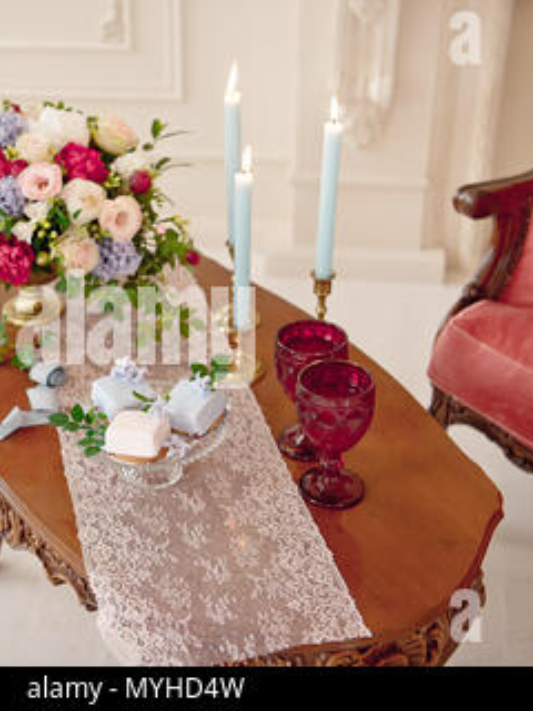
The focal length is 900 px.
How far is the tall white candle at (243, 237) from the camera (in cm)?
139.8
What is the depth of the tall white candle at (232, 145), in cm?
159.6
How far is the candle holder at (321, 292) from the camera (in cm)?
141.7
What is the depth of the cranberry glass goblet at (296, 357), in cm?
139.4
